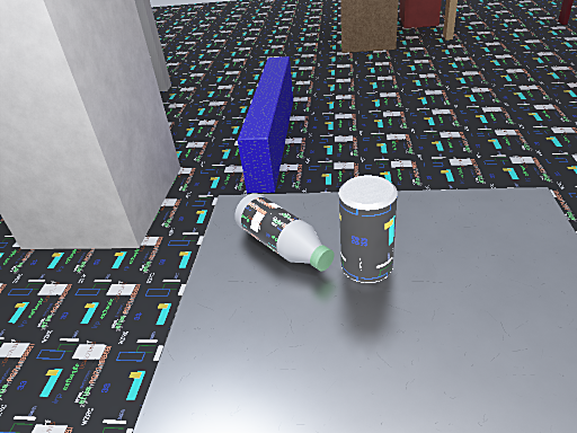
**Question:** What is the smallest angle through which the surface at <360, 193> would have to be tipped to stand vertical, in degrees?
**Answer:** ~90 deg

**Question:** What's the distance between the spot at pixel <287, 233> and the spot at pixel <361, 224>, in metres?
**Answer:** ~0.109 m

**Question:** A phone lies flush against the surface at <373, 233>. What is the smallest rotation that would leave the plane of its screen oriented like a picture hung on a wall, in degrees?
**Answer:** ~0 deg

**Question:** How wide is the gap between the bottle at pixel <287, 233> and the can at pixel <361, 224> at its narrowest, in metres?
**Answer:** ~0.009 m

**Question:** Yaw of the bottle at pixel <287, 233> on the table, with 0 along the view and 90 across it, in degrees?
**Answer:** ~37 deg

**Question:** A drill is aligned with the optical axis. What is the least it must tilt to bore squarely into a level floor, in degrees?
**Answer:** ~53 deg

